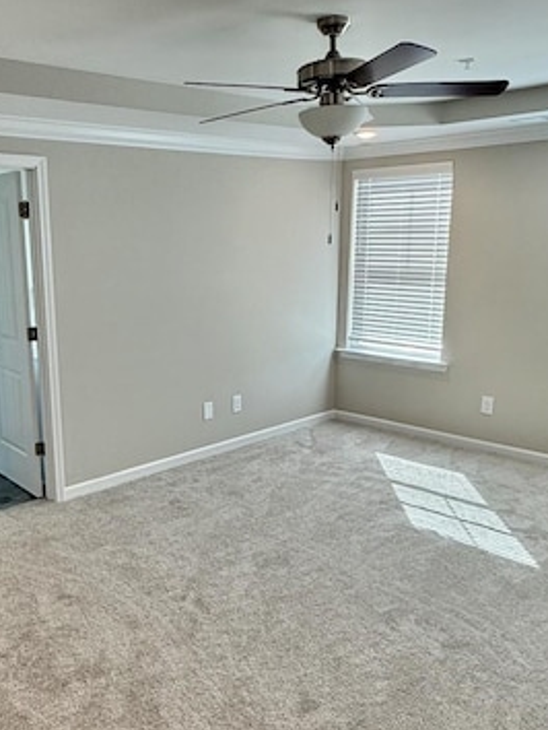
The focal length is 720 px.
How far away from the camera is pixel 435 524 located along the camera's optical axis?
13.8 feet

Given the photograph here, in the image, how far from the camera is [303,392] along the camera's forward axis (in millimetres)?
6215

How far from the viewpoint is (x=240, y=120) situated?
4.80 meters

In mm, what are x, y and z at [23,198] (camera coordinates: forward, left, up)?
(4118, 1493, 959)

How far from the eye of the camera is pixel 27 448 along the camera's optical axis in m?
4.52

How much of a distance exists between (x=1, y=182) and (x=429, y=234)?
322 centimetres

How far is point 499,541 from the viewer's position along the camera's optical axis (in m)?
4.02

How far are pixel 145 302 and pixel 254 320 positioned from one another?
1093mm

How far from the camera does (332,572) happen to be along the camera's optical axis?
3.57 meters

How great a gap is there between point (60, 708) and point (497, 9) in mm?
3117

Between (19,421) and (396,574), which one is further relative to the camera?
(19,421)

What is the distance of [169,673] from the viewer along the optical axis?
268 centimetres

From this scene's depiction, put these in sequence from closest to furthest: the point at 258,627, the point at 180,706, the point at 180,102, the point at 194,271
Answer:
1. the point at 180,706
2. the point at 258,627
3. the point at 180,102
4. the point at 194,271

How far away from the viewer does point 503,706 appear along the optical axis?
2.61 metres

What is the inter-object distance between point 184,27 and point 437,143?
2.98 metres

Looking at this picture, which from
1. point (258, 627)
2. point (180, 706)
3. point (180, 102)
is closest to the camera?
point (180, 706)

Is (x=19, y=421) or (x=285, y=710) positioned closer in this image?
(x=285, y=710)

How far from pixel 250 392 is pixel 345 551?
2.09 meters

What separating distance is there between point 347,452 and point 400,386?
887 millimetres

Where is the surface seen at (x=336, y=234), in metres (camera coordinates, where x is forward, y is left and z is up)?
(6.25, -0.47, 1.07)

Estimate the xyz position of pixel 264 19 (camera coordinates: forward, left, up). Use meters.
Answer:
(2.96, 0.06, 1.36)

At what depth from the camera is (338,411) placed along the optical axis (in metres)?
6.53

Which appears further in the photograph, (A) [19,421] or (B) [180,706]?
(A) [19,421]
